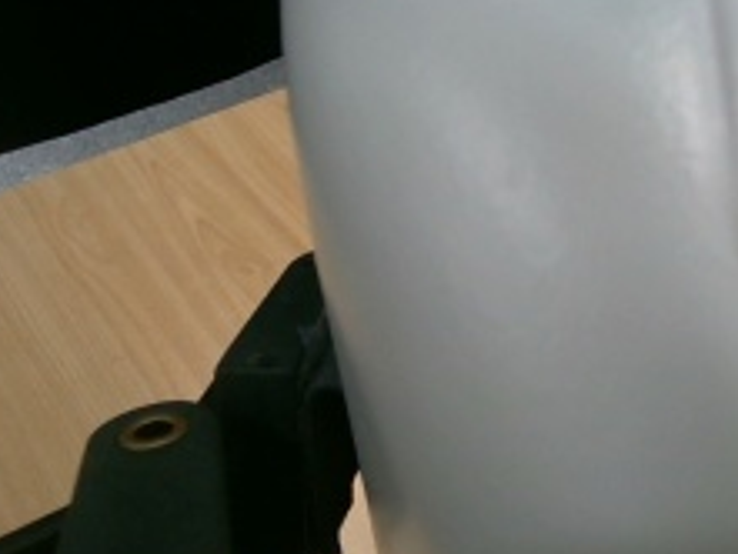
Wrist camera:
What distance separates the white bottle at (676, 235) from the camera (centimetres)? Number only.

5.0

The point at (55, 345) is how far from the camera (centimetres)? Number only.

44.1

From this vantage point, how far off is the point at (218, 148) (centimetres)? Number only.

55.8

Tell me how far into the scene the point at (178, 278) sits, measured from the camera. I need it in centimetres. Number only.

47.1

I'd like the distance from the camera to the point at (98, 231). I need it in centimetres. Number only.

50.3

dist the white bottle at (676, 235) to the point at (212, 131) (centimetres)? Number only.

55.2

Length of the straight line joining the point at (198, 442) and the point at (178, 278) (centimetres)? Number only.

41.0

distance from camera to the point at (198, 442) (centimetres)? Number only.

7.3

